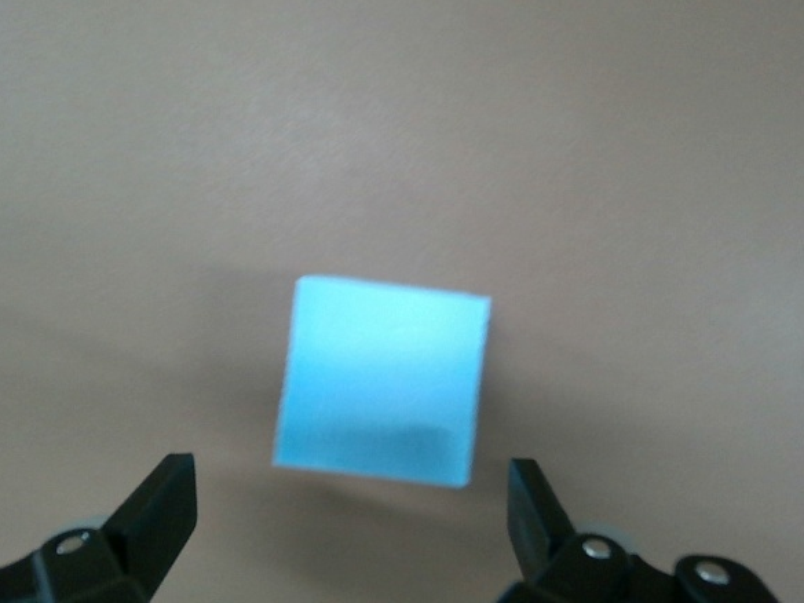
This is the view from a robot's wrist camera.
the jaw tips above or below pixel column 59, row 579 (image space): above
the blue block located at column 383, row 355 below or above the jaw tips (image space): above
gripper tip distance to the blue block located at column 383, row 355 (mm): 36
